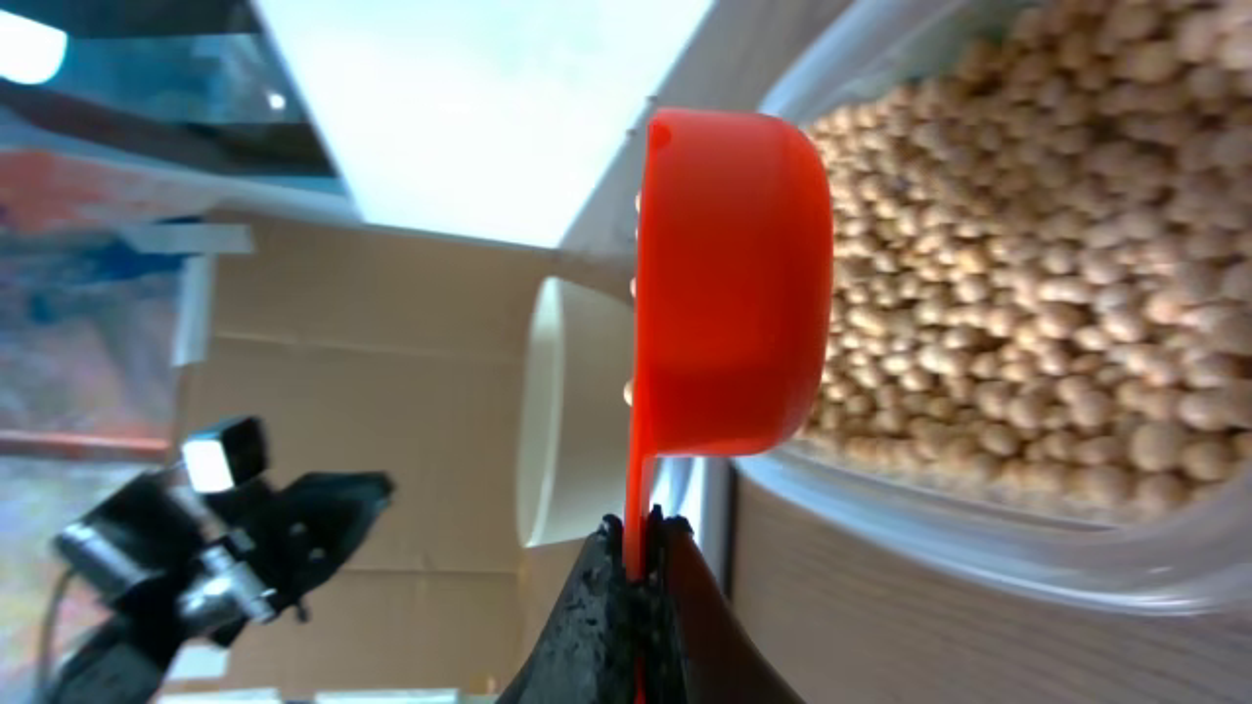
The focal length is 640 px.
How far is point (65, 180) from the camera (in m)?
1.050
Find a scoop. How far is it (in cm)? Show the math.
Position in the image: (732, 276)
Opposite edges: (637, 342), (822, 352)
Span in pixels = √((822 − 637)² + (352 − 342)²) = 185 px
Real span ≈ 2.6 cm
Depth = focal length × real span ÷ span in pixels = 640 × 2.6 ÷ 185 = 9.0 cm
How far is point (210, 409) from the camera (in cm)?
106.3
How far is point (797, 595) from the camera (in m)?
0.277
